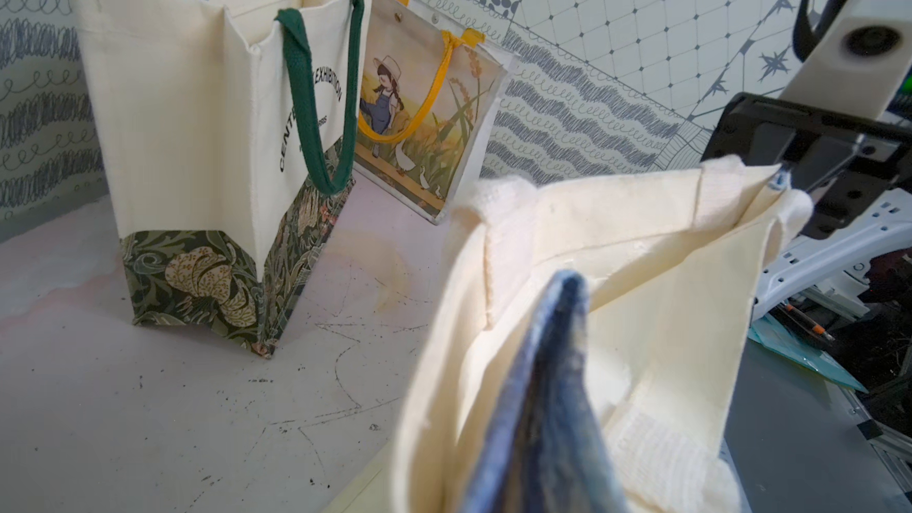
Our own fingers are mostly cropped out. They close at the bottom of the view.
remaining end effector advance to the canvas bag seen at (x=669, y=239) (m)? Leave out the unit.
0.099
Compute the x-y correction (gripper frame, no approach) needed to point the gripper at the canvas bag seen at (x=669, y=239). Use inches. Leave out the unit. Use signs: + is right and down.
+4.1, -1.5
